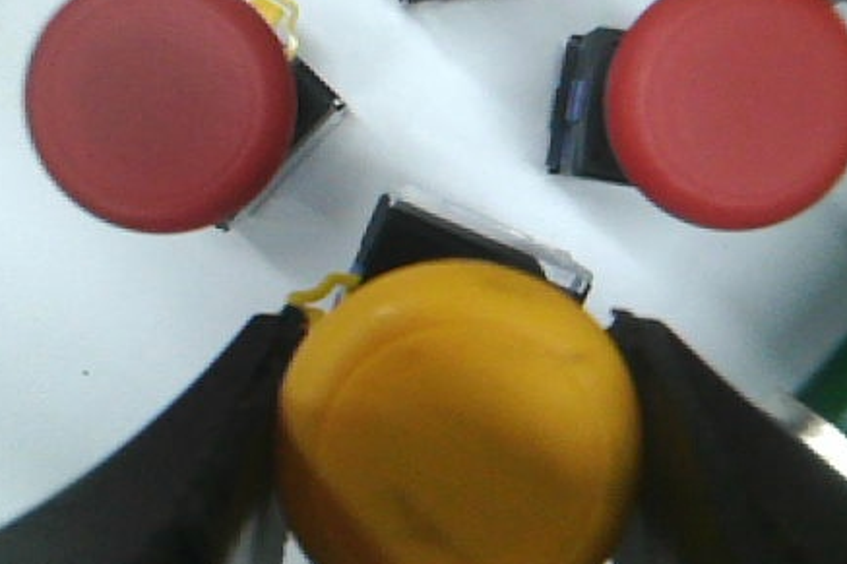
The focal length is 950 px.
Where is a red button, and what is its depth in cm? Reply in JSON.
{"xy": [161, 90], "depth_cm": 13.5}
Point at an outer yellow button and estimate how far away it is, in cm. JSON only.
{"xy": [462, 419], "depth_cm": 9.9}
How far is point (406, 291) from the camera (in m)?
0.103
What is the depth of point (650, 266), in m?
0.214
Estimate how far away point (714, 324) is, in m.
0.215
